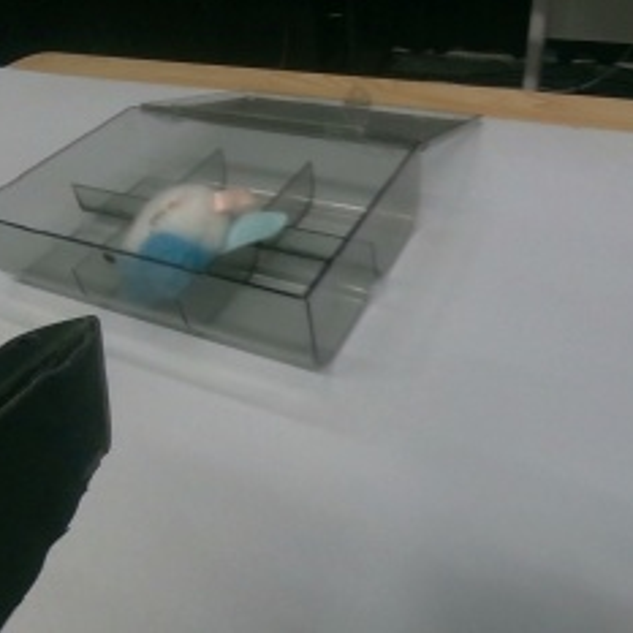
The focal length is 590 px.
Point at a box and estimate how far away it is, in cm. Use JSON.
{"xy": [273, 300], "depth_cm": 21.2}
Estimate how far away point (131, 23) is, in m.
1.374
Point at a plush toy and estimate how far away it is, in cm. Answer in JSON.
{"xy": [196, 221], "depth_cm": 25.0}
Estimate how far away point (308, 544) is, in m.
0.186
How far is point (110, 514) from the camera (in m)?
0.199
